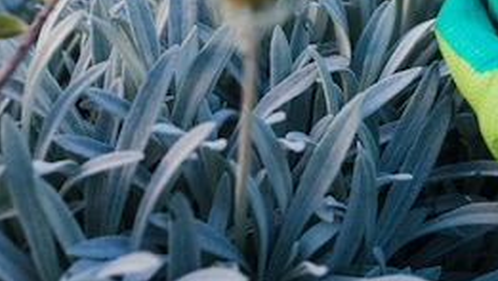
What's the depth of the flower stem at x=245, y=119 in this frame in millimeters?
=> approximately 629mm
Depth to the surface at x=121, y=77, please. (in millimeters)
=> approximately 738mm
Estimate how far from the lens the surface at x=416, y=234 is. (in millimeters)
=> approximately 731mm
what depth is the surface at x=420, y=88 at
(in millimeters)
=> approximately 754mm
depth from camera for the surface at x=466, y=224
(in millimeters)
=> approximately 745mm
Please determine how far apart the flower stem at x=245, y=119 and the surface at x=420, y=88 are. (in millimeters)
=> approximately 137mm
